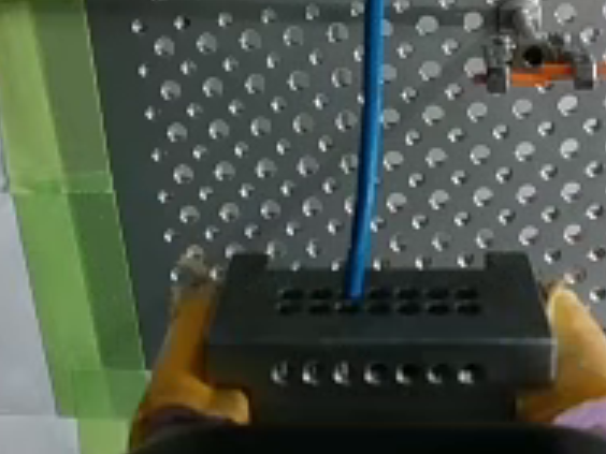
Given the surface at (x=133, y=72) and the clip post at (x=530, y=66), return the one farther from the camera. Answer in a sentence.

Depth comparison of the surface at (x=133, y=72) and the clip post at (x=530, y=66): the farther is the surface at (x=133, y=72).

Give me the depth of the surface at (x=69, y=91). Answer in a sentence.

Relative to the camera, the surface at (x=69, y=91) sits at a depth of 0.458 m.

Estimate the camera's range to the surface at (x=601, y=94). Answer in a sentence.

The surface at (x=601, y=94) sits 0.419 m from the camera.

